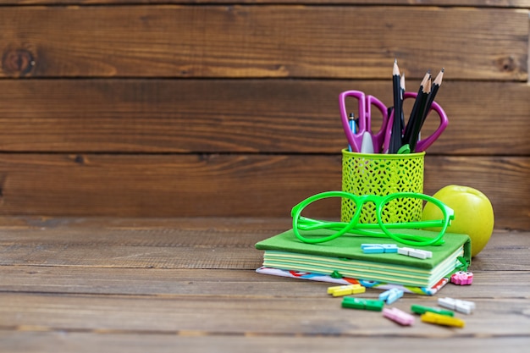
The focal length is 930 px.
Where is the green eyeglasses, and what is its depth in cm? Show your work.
Pixel: (381, 218)
Endpoints: (293, 218), (454, 218)
Apparent size = 454 - 293 = 161 px
Actual size ~ 14.9 cm
Depth = focal length * actual size / apparent size = 930 * 14.9 / 161 = 86.1 cm
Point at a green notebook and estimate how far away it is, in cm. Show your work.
Pixel: (366, 263)
Endpoints: (256, 246), (469, 261)
Apparent size = sqrt((469 - 256)**2 + (261 - 246)**2) = 214 px
Actual size ~ 18.8 cm
Depth = focal length * actual size / apparent size = 930 * 18.8 / 214 = 81.7 cm
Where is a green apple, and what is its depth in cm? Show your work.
Pixel: (466, 213)
Endpoints: (438, 190), (490, 236)
Apparent size = sqrt((490 - 438)**2 + (236 - 190)**2) = 69 px
Actual size ~ 6.7 cm
Depth = focal length * actual size / apparent size = 930 * 6.7 / 69 = 90.3 cm
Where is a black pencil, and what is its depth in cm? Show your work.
Pixel: (396, 112)
Endpoints: (395, 152), (396, 59)
Apparent size = sqrt((396 - 395)**2 + (152 - 59)**2) = 93 px
Actual size ~ 9.2 cm
Depth = focal length * actual size / apparent size = 930 * 9.2 / 93 = 92.0 cm
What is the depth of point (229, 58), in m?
1.120
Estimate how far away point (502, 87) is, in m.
1.113
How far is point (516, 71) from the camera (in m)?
1.111
